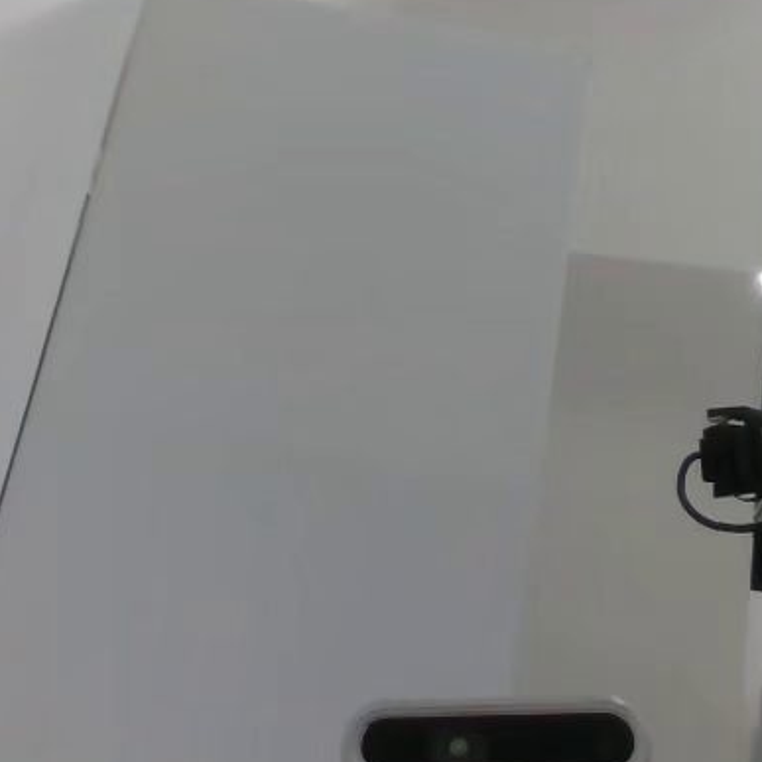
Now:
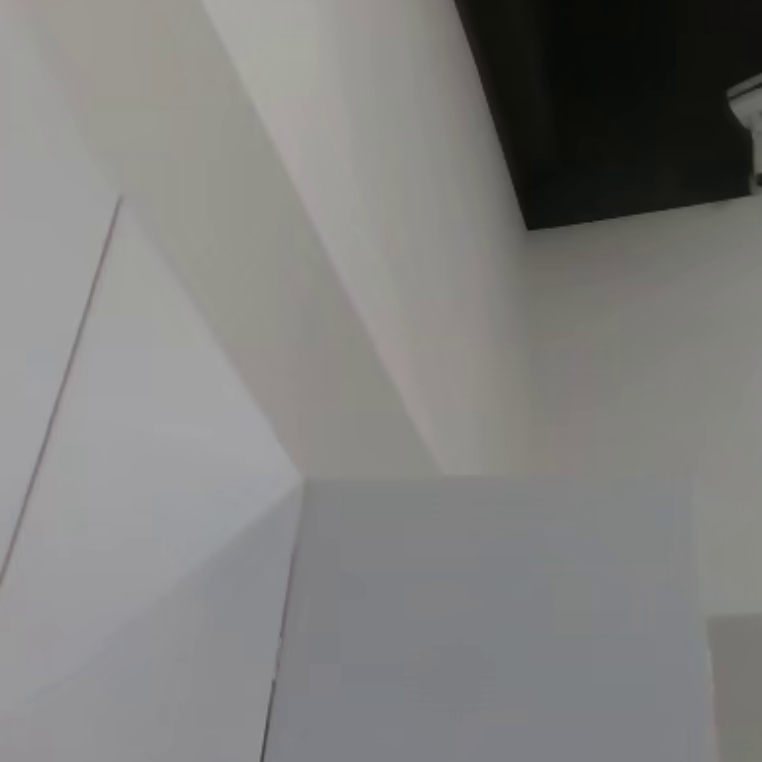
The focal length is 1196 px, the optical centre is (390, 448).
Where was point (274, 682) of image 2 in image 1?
[88, 199]
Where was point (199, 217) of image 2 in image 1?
out of view
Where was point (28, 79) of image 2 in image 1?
out of view
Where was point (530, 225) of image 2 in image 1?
out of view
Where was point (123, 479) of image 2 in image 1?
out of view
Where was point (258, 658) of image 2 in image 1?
[73, 166]
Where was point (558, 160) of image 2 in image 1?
out of view
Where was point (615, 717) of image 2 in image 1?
[459, 303]
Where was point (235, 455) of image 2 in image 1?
out of view
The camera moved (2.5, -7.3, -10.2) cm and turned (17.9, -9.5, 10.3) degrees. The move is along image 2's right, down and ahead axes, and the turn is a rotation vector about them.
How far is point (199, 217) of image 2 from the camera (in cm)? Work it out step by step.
Same point in image 1: out of view, so can't triangulate
Depth: about 114.6 cm
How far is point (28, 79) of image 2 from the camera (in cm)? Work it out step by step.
Same point in image 1: out of view, so can't triangulate
Depth: about 80.7 cm
